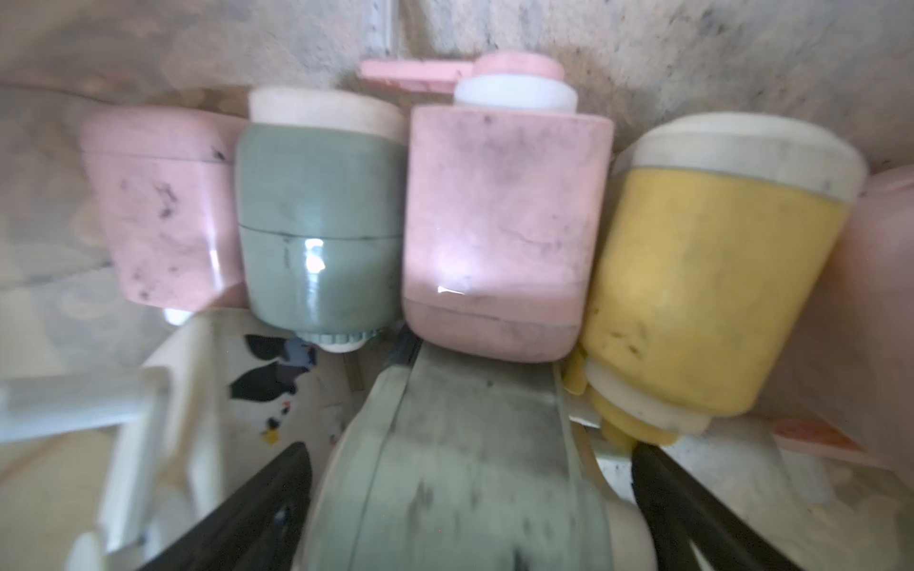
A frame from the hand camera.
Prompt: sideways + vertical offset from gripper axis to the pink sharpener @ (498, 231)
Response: right: 0.3 in and up: 2.5 in

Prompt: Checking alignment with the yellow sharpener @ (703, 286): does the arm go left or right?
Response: right

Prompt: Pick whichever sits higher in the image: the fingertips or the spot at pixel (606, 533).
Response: the fingertips

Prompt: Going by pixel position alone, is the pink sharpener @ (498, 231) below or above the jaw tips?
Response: above

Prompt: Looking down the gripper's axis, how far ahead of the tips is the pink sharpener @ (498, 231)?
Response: ~0.6 in

